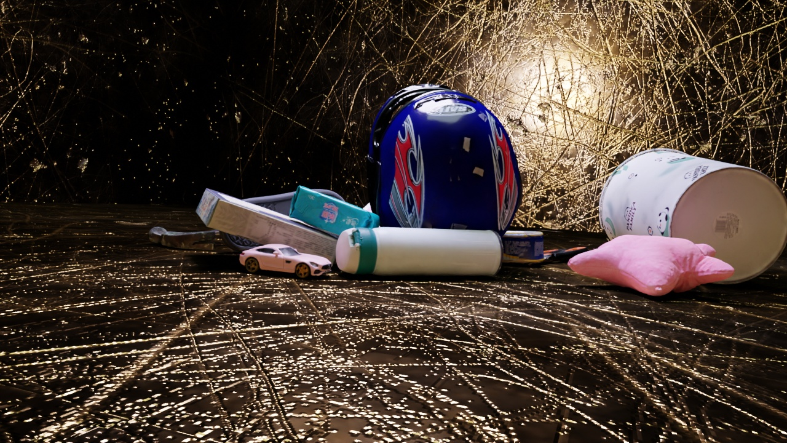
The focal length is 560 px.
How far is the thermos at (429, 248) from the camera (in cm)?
76.8
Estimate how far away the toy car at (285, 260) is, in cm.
71.9
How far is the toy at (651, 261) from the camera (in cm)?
74.5
